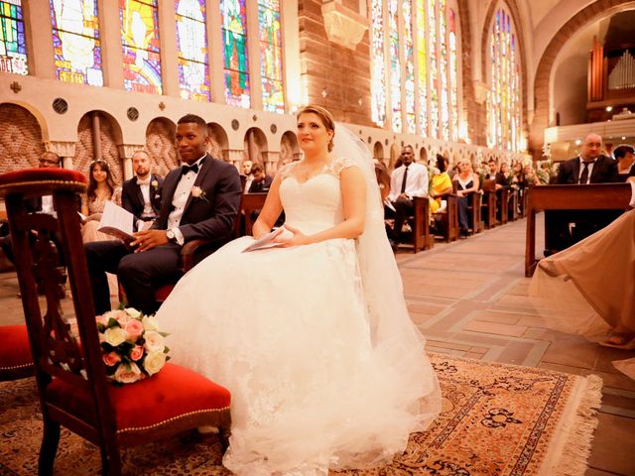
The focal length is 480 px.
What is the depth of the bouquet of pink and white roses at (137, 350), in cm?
158.1
